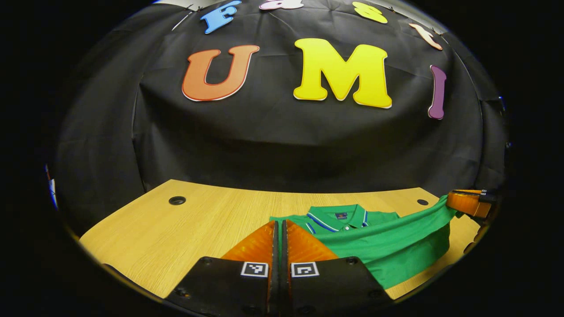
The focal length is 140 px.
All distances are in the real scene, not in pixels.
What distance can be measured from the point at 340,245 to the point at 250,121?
0.413 metres

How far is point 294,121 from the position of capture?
15.51 inches

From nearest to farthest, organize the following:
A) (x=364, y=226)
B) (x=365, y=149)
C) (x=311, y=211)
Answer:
(x=364, y=226) → (x=311, y=211) → (x=365, y=149)

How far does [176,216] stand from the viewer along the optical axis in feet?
0.784

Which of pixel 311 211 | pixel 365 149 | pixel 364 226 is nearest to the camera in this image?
pixel 364 226

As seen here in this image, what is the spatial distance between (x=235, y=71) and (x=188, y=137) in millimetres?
296

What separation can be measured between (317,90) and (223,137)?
1.073ft

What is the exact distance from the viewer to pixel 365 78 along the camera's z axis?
335mm

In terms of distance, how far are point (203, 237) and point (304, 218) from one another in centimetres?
22.4

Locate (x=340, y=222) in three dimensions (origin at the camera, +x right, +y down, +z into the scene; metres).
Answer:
(0.131, 0.162, 0.266)

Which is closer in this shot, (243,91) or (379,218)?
(379,218)

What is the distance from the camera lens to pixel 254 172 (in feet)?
1.450

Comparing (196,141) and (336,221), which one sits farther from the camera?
(196,141)

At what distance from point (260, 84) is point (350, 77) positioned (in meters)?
0.288

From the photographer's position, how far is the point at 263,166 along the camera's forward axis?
17.14 inches

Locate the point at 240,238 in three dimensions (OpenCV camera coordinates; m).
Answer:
(-0.078, 0.172, 0.220)

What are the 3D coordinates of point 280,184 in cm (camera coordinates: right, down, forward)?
(-0.4, 9.7, 45.1)

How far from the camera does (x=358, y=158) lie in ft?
1.350

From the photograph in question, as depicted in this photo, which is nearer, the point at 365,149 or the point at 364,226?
the point at 364,226

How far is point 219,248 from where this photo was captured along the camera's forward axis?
186mm

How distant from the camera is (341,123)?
0.385 meters

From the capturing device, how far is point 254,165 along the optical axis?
436mm

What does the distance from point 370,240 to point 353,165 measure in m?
0.283
